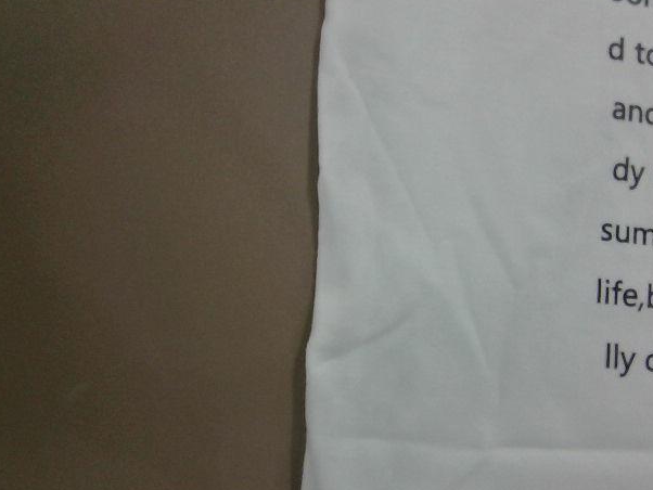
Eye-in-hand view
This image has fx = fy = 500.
[request] Hey, which is nearer the camera, the point at column 642, row 69 or the point at column 85, row 257? Answer in a sentence.
[reply] Between the point at column 85, row 257 and the point at column 642, row 69, the nearer to the camera turns out to be the point at column 85, row 257.
[request] Checking: how far is the point at column 642, row 69 from the point at column 85, row 257? Answer in a sentence.
[reply] Measured point to point, the point at column 642, row 69 and the point at column 85, row 257 are 20.7cm apart.
[request] In the actual world, the point at column 217, row 8 is how far from the point at column 422, row 413? Answer in a sentence.
[reply] The distance separating the point at column 217, row 8 and the point at column 422, row 413 is roughly 15.1cm.
